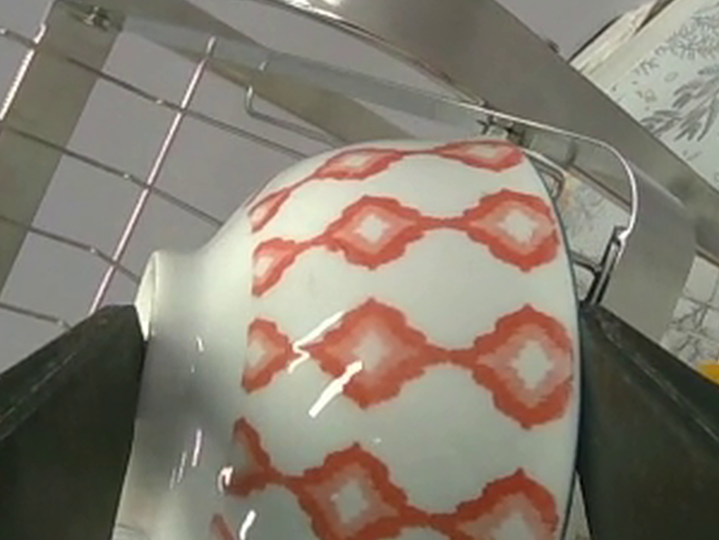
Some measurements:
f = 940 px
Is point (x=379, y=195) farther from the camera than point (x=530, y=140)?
no
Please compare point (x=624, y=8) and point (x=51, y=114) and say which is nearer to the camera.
point (x=51, y=114)
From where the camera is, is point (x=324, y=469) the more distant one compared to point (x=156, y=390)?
yes
